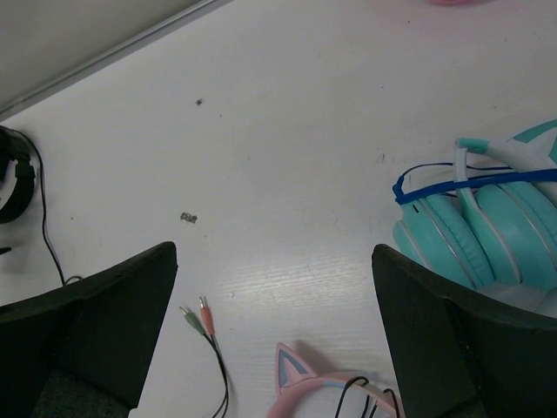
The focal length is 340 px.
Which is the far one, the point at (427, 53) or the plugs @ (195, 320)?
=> plugs @ (195, 320)
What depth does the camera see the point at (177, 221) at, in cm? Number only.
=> 47
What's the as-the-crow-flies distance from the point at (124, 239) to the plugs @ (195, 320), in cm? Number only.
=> 18
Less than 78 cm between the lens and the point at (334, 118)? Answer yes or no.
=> yes
